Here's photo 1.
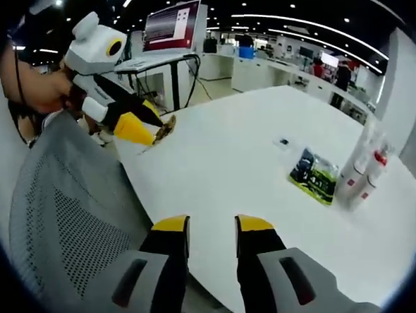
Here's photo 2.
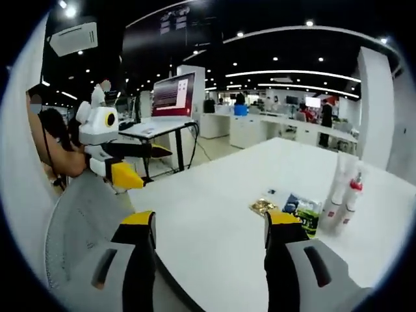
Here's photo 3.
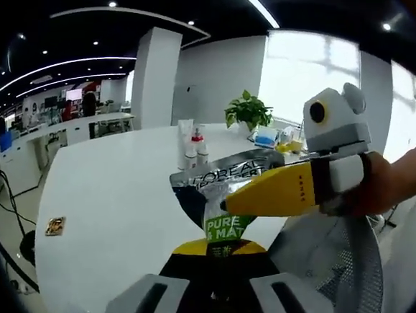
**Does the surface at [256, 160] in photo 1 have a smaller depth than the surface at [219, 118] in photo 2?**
yep

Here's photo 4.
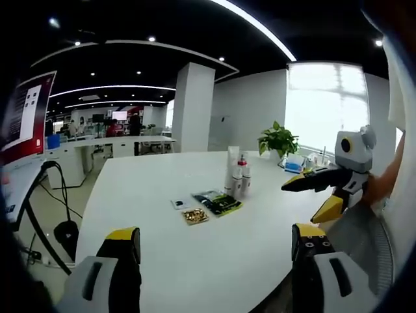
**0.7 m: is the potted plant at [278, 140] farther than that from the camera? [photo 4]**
yep

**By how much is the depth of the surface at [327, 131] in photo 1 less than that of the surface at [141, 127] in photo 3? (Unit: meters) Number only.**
2.271

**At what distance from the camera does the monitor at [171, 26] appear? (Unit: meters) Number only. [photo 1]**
0.431

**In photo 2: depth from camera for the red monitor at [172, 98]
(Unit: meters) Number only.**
0.659

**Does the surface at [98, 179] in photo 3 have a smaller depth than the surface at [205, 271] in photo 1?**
nope

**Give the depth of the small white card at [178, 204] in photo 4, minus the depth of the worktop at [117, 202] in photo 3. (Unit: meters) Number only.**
0.081

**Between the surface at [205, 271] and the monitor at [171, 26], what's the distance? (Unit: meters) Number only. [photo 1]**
0.762

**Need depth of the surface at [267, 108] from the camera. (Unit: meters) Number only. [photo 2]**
5.286

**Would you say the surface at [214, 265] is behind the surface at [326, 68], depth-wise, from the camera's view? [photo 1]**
nope

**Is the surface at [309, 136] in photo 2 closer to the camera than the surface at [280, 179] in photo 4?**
nope

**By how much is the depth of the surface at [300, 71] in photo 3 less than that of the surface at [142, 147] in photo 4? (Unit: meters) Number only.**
2.122

